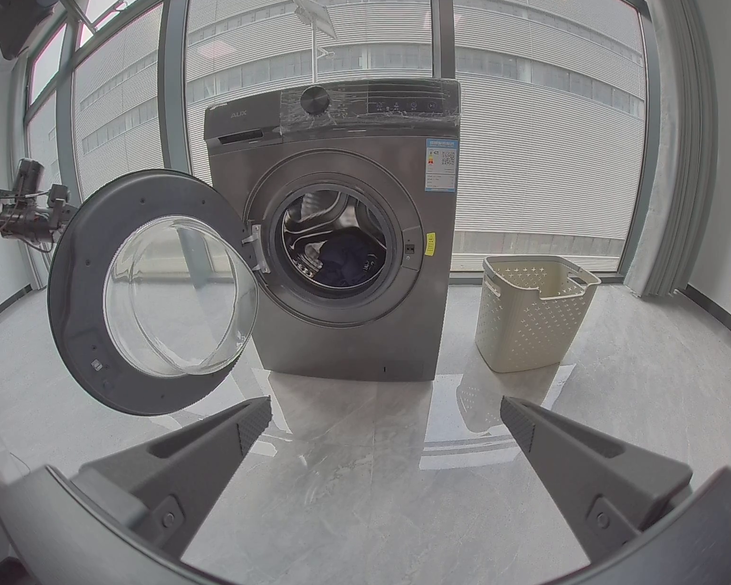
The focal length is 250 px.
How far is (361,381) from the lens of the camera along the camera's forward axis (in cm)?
80.1

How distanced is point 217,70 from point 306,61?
0.54m

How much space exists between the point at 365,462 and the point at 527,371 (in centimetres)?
63.7

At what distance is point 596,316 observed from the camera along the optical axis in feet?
3.19

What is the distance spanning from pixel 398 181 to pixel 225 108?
1.424ft

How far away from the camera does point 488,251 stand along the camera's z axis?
132.9 centimetres

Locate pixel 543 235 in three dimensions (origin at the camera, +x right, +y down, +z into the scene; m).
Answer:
(1.064, -0.332, 1.239)

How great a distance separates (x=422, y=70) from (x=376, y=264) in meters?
1.04

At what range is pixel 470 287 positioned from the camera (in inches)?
52.38

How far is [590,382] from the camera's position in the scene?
662 millimetres

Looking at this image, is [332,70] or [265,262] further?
[332,70]

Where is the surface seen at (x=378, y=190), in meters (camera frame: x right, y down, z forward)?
(0.027, -0.218, 0.503)

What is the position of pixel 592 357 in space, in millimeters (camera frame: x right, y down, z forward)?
(913, 284, 756)

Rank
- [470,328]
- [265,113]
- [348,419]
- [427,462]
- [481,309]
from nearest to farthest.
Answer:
[265,113], [427,462], [348,419], [481,309], [470,328]

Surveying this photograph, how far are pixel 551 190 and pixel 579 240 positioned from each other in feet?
1.41

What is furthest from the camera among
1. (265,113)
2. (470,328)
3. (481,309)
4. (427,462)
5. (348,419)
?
(470,328)

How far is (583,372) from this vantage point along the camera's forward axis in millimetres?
710

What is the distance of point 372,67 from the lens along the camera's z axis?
3.017ft

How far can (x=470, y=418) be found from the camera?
2.127 ft

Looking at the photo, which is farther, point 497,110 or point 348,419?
point 497,110

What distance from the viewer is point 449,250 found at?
1.783 ft

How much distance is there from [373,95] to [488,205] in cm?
102.1

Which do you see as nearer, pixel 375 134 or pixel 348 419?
pixel 375 134
